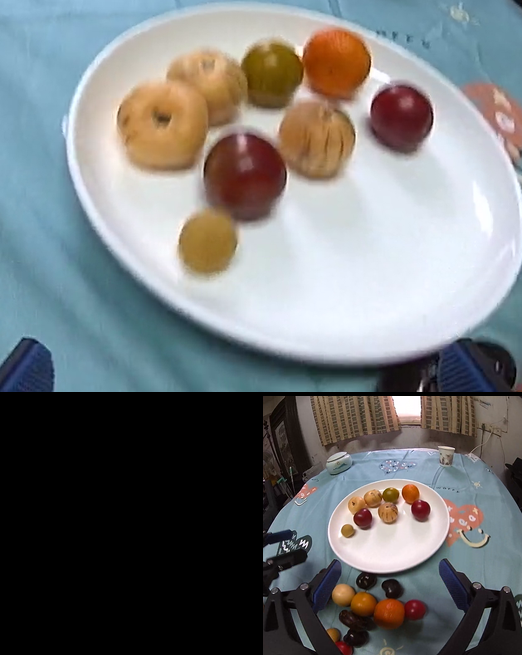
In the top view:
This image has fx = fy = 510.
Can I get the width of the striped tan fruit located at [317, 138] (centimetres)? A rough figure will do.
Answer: Approximately 4 cm.
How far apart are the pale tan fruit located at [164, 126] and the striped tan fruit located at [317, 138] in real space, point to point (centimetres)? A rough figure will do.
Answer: Roughly 8 cm.
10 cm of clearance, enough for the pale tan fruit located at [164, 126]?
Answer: Yep
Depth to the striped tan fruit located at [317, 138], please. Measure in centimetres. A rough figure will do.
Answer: Its depth is about 26 cm.
